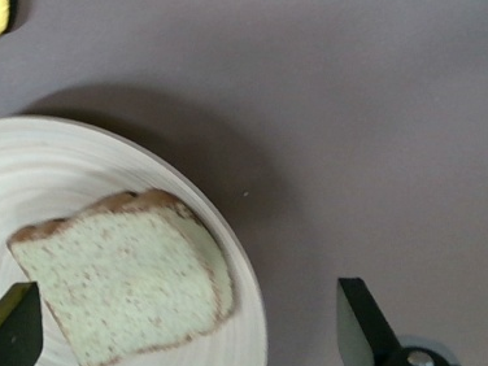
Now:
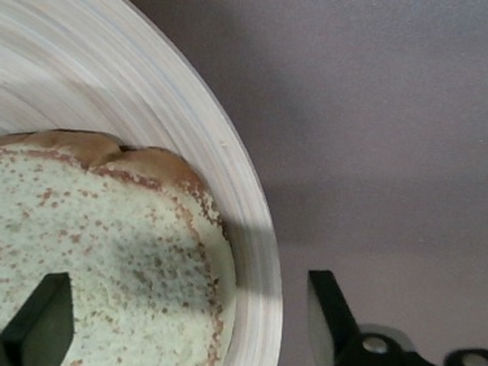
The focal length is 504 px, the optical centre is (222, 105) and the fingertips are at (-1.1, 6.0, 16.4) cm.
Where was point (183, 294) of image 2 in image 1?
[186, 261]
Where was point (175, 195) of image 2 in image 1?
[158, 210]
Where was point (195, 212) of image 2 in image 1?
[171, 216]
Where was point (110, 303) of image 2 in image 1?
[158, 280]
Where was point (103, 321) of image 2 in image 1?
[159, 291]
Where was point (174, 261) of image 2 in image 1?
[173, 245]
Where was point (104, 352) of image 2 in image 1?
[167, 309]
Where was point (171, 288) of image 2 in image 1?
[180, 260]
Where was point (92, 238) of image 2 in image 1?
[133, 247]
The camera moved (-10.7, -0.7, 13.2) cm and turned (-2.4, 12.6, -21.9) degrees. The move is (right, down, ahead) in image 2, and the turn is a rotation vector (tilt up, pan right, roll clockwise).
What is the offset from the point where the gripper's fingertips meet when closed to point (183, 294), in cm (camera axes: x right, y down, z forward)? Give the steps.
Match in image 1: (186, 261)
Lens distortion: small
Without the rotation = (186, 261) rotated by (2.4, -12.6, 21.9) degrees = (20, 199)
Parallax in x = 20 − 183 = -163 px
Pixels from centre = 20 − 222 = -202 px
Depth = (focal length × move right − pixels from centre × move ahead) ÷ parallax = (504 × (-10.7) − (-202) × 13.2) ÷ (-163) = (-5392.8 − (-2666.4)) ÷ (-163) = -2726.4 ÷ (-163) = 16.7 cm
Right of the camera = (x − centre x) × depth ÷ focal length = (183 − 222) × 16.7 ÷ 504 = -1.3 cm
Down from the camera = (y − centre y) × depth ÷ focal length = (294 − 105) × 16.7 ÷ 504 = 6.3 cm
From the fingertips = (right, down, depth) − fingertips = (-1.3, 6.3, 16.7) − (-1.1, 6.0, 16.4) = (-0.2, 0.3, 0.3) cm
If I closed now, would that point be between the fingertips? yes
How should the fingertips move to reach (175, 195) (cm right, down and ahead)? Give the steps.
Match in image 1: (158, 210)
Lens distortion: small
Without the rotation = (158, 210) rotated by (2.4, -12.6, 21.9) degrees = (10, 140)
Parallax in x = 10 − 175 = -165 px
Pixels from centre = 10 − 222 = -212 px
Depth = (focal length × move right − pixels from centre × move ahead) ÷ parallax = (504 × (-10.7) − (-212) × 13.2) ÷ (-165) = (-5392.8 − (-2798.4)) ÷ (-165) = -2594.4 ÷ (-165) = 15.7 cm
Right of the camera = (x − centre x) × depth ÷ focal length = (175 − 222) × 15.7 ÷ 504 = -1.5 cm
Down from the camera = (y − centre y) × depth ÷ focal length = (195 − 105) × 15.7 ÷ 504 = 2.8 cm
From the fingertips = (right, down, depth) − fingertips = (-1.5, 2.8, 15.7) − (-1.1, 6.0, 16.4) = (-0.4, -3.2, -0.7) cm
If I closed now, would that point be between the fingertips? no
